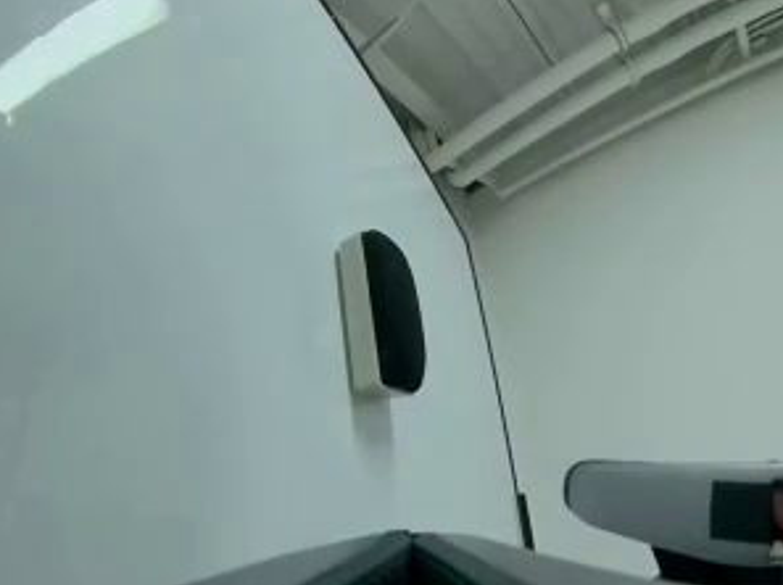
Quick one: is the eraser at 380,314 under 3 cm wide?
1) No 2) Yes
1)
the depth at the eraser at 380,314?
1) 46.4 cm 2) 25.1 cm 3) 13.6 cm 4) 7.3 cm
2)
